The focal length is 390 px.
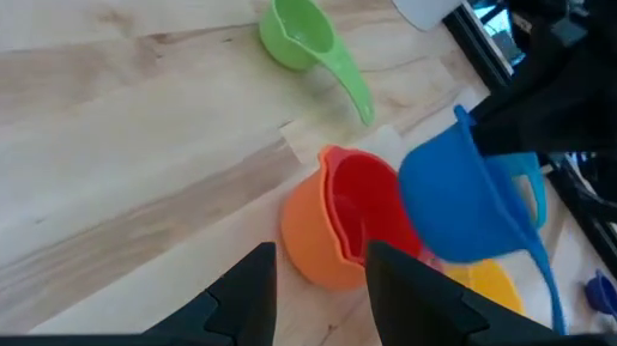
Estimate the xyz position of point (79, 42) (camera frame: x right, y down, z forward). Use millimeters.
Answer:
(-131, -75, 216)

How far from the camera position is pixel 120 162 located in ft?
0.656

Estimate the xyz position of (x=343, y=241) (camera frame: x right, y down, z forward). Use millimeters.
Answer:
(19, 38, 214)

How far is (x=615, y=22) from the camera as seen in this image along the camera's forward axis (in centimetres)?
18.1

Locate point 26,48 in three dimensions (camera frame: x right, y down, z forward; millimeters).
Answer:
(-146, -65, 194)

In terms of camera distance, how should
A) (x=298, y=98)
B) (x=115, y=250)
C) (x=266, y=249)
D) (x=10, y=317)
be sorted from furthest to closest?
(x=298, y=98), (x=115, y=250), (x=10, y=317), (x=266, y=249)

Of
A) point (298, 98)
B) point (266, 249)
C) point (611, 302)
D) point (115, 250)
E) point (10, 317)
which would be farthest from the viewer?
point (611, 302)

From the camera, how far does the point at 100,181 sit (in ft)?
0.616

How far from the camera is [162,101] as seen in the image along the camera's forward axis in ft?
0.775

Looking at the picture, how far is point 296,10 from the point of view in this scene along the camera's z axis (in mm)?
337

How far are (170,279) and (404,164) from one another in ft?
0.501

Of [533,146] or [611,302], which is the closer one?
[533,146]

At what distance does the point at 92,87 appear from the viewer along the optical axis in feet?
0.686

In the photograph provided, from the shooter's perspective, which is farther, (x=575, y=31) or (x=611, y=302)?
(x=611, y=302)

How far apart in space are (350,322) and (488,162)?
0.440 feet

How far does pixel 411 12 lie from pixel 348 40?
0.580 feet

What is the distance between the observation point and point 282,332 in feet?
0.720

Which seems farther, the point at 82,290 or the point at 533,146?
the point at 533,146

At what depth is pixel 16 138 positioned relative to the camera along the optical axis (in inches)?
6.74

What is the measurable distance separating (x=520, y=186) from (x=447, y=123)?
6.26 inches

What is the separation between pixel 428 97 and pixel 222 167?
33.8 cm

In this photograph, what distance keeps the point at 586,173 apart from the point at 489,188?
1.961ft

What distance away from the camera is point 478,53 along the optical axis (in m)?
0.649
